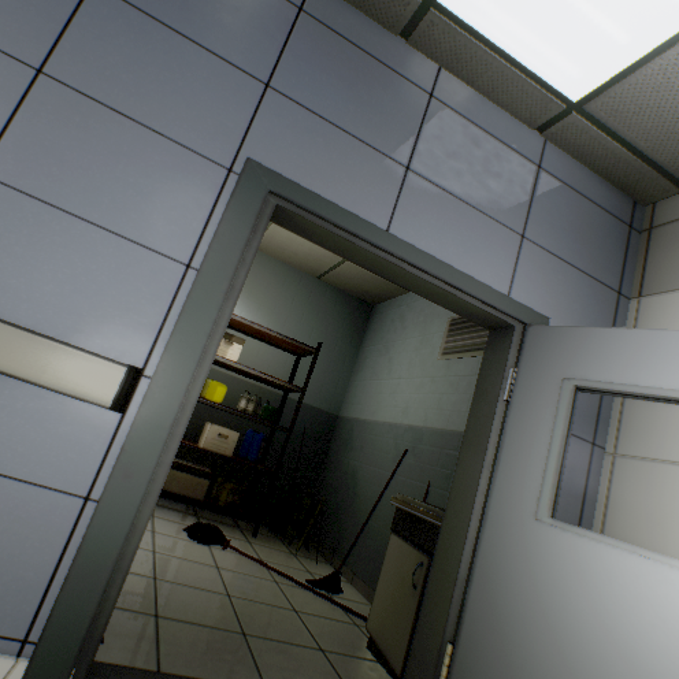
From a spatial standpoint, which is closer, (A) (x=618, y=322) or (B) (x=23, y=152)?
(B) (x=23, y=152)

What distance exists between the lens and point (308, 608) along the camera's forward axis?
10.5 feet

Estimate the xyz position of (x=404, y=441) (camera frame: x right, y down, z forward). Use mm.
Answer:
(632, 1013, 4432)

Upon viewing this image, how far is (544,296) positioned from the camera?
263cm

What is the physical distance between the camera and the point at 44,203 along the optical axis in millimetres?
1616

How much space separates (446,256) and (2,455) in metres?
2.15

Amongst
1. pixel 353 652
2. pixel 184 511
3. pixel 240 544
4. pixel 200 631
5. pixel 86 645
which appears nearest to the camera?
pixel 86 645

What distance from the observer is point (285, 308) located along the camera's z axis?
592 centimetres

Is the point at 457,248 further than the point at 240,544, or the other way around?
the point at 240,544

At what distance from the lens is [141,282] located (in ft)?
5.68

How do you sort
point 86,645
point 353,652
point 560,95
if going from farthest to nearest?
point 353,652, point 560,95, point 86,645

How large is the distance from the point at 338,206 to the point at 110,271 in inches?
42.1

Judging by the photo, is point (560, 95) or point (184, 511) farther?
point (184, 511)

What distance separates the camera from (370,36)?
2.33m

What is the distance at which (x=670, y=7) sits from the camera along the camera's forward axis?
195 centimetres

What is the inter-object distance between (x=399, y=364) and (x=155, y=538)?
3.03 meters

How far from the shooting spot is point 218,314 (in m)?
1.82

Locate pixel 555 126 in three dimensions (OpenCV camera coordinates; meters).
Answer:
(1.27, -1.26, 2.68)

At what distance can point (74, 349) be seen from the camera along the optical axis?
156 cm

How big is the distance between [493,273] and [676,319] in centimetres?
109

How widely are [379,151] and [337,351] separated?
4.05 metres

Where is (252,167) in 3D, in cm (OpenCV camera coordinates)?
(-40, -78, 195)

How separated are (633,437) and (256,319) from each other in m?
4.26
